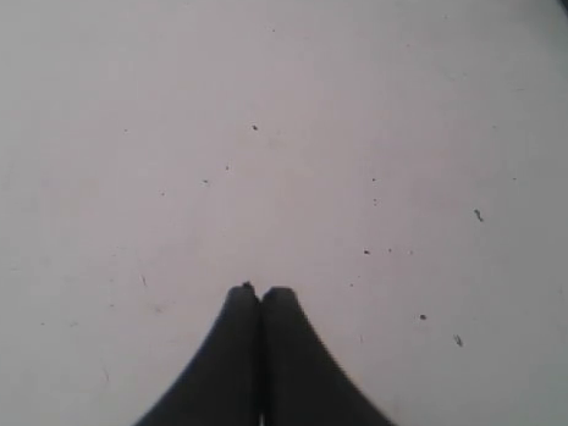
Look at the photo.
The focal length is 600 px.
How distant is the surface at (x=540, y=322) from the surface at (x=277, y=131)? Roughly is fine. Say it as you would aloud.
one hundred seventy-seven millimetres

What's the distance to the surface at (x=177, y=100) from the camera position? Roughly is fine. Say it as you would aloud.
three hundred eighty-four millimetres

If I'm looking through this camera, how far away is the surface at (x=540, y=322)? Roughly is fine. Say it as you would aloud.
two hundred eighty-two millimetres

